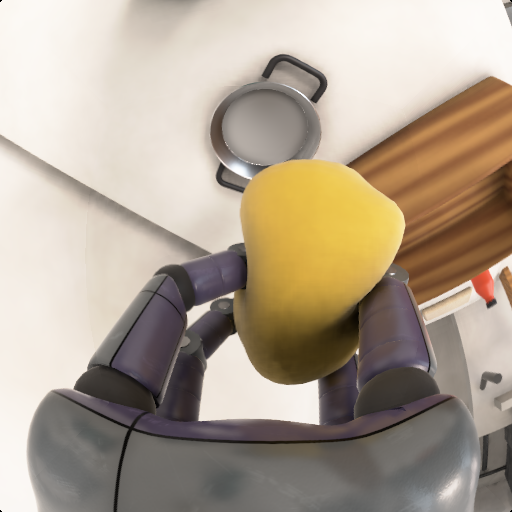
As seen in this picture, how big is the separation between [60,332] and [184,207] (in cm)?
32.2

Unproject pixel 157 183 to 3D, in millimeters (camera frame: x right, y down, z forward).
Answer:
(-177, -130, 347)

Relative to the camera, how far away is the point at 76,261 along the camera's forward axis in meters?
0.30

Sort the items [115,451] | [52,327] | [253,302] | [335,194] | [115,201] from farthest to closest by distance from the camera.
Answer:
[115,201], [52,327], [253,302], [335,194], [115,451]

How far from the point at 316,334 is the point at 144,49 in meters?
0.35

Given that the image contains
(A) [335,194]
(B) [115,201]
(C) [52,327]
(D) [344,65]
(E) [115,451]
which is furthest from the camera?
(B) [115,201]

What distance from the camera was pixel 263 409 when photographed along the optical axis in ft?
1.43

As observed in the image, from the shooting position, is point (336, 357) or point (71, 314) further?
point (71, 314)

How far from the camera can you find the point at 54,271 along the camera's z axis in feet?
0.85

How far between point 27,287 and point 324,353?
0.42 metres

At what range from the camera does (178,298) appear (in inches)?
2.92

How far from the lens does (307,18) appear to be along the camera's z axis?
14.0 cm

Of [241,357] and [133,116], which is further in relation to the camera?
[241,357]

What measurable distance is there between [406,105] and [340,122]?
0.12 m

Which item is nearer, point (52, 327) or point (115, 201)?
point (52, 327)

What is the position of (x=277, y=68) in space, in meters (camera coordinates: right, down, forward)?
(0.027, -0.237, 0.202)

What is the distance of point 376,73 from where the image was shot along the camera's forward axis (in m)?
0.19

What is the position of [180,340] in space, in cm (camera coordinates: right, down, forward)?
(-2.5, 2.8, 6.6)

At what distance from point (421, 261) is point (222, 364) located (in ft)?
1.76

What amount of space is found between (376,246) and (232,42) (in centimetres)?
28.7

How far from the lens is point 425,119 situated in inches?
8.31

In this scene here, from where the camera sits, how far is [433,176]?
18.6 cm

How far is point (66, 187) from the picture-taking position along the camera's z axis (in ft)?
1.05
